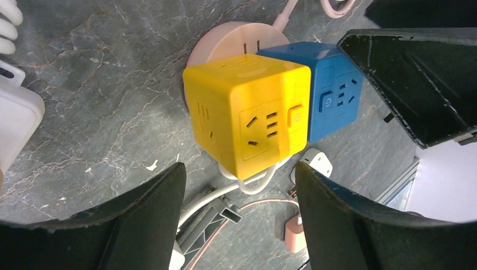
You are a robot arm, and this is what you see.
Right now, the yellow cube located at (x=247, y=120) is 3.3 cm from the gripper tips.
